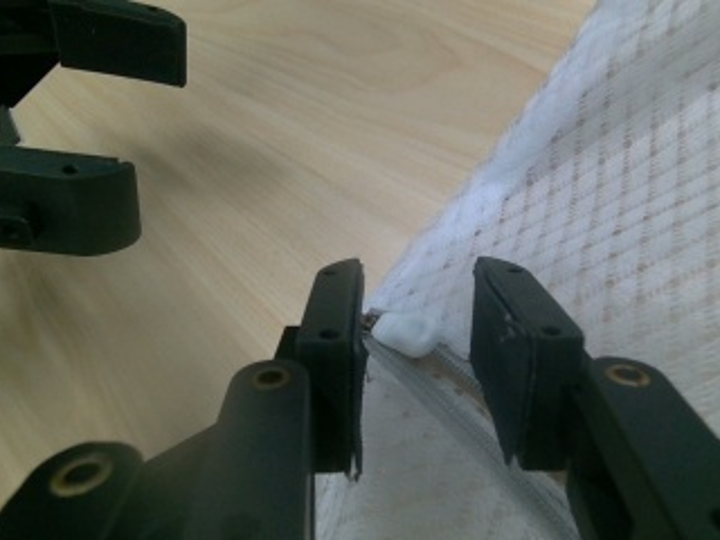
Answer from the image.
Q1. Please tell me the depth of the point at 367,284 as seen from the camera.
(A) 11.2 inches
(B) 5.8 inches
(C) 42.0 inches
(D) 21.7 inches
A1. B

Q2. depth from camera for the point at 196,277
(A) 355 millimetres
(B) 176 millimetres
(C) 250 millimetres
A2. B

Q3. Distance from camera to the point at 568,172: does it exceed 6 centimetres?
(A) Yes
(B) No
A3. A

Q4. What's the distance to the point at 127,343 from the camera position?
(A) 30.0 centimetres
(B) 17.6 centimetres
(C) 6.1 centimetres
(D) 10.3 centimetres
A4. B

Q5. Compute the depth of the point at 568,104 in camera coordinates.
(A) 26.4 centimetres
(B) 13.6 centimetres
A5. B

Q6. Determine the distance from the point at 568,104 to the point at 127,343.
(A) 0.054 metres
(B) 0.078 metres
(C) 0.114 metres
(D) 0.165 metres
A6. D

